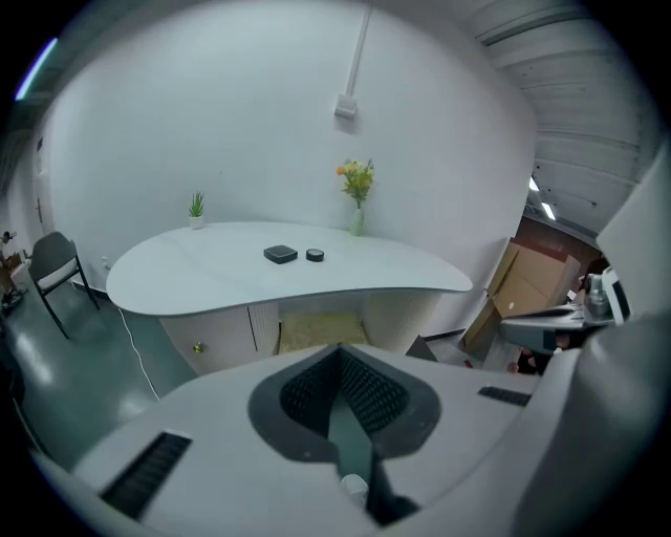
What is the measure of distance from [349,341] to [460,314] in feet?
5.429

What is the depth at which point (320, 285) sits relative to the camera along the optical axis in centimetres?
34.1

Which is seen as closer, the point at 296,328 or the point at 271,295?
the point at 271,295

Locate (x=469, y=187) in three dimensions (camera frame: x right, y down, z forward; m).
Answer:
(1.118, -0.690, 1.024)

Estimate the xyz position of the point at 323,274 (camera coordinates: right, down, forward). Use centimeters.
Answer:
(-3.4, 1.5, 39.2)

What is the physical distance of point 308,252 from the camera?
0.455 metres

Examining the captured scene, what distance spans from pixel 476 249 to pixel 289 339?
172.9 cm

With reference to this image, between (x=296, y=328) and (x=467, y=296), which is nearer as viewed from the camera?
(x=296, y=328)

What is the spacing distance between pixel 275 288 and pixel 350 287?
0.163m

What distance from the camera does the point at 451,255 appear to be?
1253 millimetres

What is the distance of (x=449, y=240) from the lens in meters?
1.203

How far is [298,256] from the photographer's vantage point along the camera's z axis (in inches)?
18.39

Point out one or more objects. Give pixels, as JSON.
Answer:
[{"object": "flower vase", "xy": [356, 193]}, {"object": "table", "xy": [209, 278]}]

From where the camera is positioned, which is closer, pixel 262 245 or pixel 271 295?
pixel 271 295

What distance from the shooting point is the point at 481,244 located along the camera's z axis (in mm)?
1218

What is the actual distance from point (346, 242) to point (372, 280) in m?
0.309

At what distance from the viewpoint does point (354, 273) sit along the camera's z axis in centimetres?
42.3

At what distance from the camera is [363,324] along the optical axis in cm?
76.4
